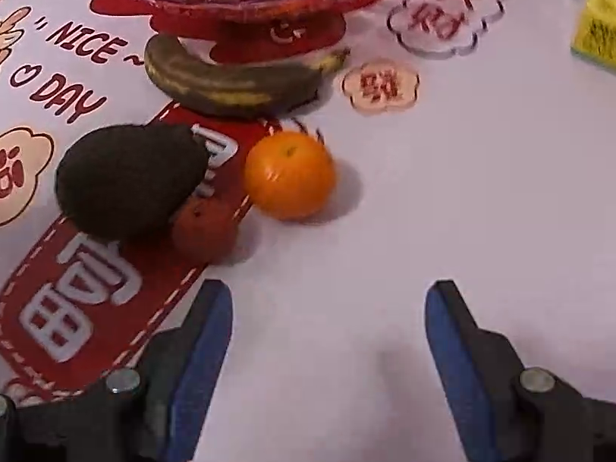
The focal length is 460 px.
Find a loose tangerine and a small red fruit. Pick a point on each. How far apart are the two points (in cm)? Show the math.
Loose tangerine: pixel (289, 174), depth: about 21.7 cm
Small red fruit: pixel (205, 227), depth: about 20.7 cm
Gap across the image: about 4.6 cm
Depth gap = 21.7 - 20.7 = 1.0 cm
Total distance = sqrt(gap across the image^2 + depth gap^2) = sqrt(4.6^2 + 1.0^2) = 4.7 cm
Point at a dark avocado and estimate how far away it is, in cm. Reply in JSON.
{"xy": [133, 178], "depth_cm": 19.7}
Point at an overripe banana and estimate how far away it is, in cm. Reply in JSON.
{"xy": [235, 87], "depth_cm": 26.3}
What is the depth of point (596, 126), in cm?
28.6
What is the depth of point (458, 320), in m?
0.10
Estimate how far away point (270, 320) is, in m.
0.20
